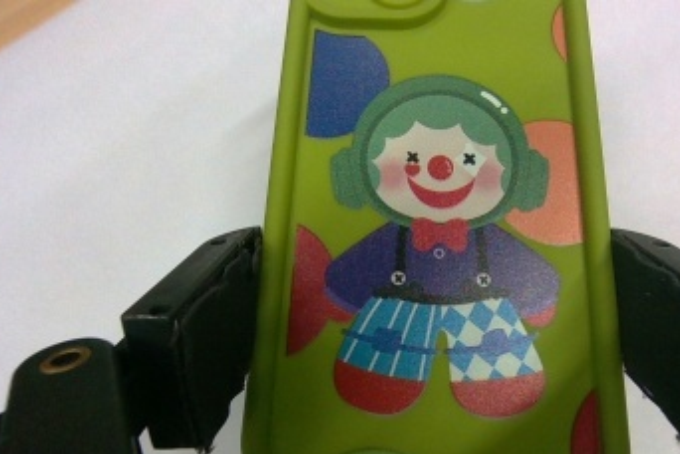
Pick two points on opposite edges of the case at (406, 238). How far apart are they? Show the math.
Actual size ~ 6.7 cm
Edge pixels: (265, 238), (607, 238)
Size in the image = 607 - 265 = 342 px
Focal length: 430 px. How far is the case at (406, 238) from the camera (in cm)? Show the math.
Distance from the camera = focal length * actual size / size in the image = 430 * 6.7 / 342 = 8.4 cm
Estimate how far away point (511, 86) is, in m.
0.09
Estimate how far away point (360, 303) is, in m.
0.08
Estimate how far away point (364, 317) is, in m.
0.08
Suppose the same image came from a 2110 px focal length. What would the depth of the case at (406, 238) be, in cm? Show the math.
Distance from the camera = focal length * actual size / size in the image = 2110 * 6.7 / 342 = 41.3 cm
